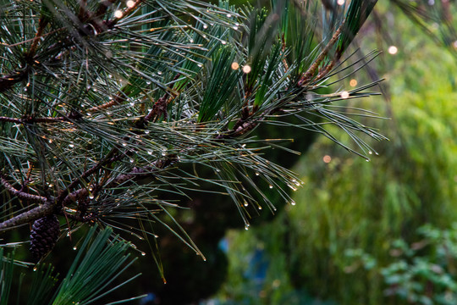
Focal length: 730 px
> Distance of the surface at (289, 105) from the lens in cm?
79.5 cm
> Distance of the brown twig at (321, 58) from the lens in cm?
77.5 cm
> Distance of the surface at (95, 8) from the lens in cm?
69.9 cm
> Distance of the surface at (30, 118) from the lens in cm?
72.0 cm
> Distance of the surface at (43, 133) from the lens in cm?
72.7 cm
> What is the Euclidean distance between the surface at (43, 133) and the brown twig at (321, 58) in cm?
30.0 cm
